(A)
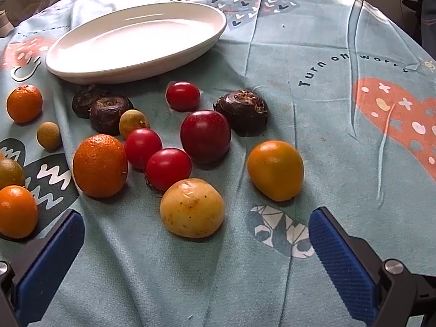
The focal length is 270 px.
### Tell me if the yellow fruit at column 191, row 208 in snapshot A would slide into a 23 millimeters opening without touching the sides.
no

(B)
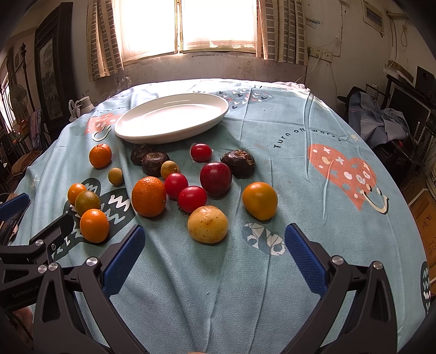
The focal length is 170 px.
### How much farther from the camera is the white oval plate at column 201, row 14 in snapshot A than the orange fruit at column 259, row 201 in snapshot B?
231 millimeters

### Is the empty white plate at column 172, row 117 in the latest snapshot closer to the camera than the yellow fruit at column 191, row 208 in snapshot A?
no

